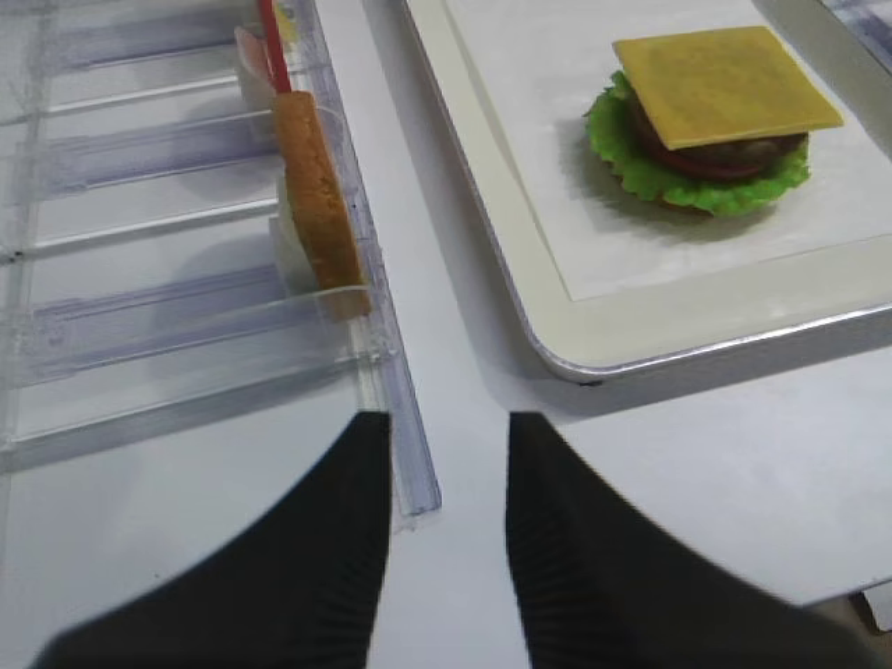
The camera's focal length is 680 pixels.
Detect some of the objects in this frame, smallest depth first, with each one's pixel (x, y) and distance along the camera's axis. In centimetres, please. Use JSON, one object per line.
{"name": "bread slice", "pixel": [321, 219], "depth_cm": 25.3}
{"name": "white tray", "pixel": [622, 332], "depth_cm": 32.4}
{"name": "brown burger patty", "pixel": [736, 160], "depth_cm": 33.5}
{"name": "yellow cheese slice", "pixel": [707, 87], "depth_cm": 34.8}
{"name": "green lettuce leaf", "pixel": [611, 134], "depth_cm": 36.7}
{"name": "white paper sheet", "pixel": [541, 64], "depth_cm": 43.2}
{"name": "yellow cheese slice", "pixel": [287, 27], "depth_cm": 45.8}

